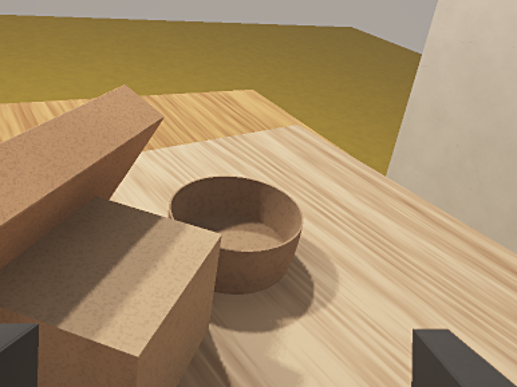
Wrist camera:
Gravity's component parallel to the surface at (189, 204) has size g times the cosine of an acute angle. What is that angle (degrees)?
5

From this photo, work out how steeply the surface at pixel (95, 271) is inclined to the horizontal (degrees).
0

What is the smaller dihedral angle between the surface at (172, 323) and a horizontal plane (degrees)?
90

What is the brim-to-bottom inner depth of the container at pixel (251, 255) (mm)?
29

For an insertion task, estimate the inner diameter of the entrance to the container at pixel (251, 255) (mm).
79

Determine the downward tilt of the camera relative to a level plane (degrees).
31

